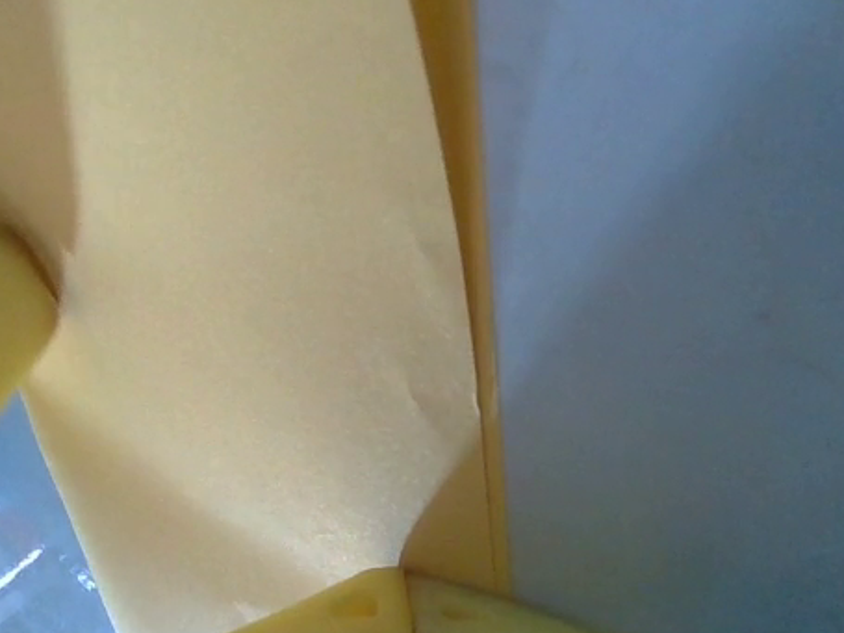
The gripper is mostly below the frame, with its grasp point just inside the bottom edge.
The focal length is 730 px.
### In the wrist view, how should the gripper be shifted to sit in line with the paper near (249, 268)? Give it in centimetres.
1.9 centimeters left, then 4.3 centimeters up.

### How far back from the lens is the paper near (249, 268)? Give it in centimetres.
Approx. 8.1 centimeters.

